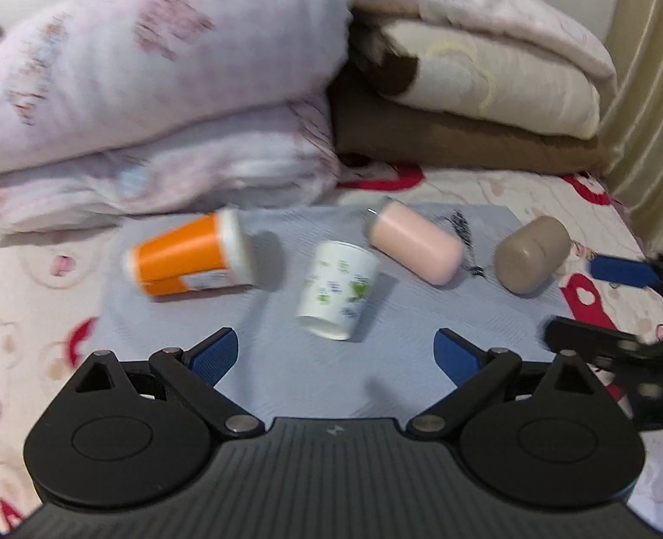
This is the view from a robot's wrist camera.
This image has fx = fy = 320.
What's the depth of the spot at (286, 99) in this frame? (in inches) Just the number.
Answer: 14.0
Does this frame include the pale blue mat? Return a boolean.
Answer: true
what depth is the pink cup at
(in inches) Just the number.
Answer: 13.8
What is the true 3D distance from the white cup near (335, 290) to the spot at (403, 198)? (in inches) Just the number.
Answer: 9.7
How far is the spot at (212, 139) from me, looking through this camera? (in inches) Just the number.
Answer: 13.8
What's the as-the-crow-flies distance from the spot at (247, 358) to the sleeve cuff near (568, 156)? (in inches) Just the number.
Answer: not in the image
In this picture, how far from the camera is the tan cup near (529, 254)? (in inches) Just the number.
Answer: 12.6
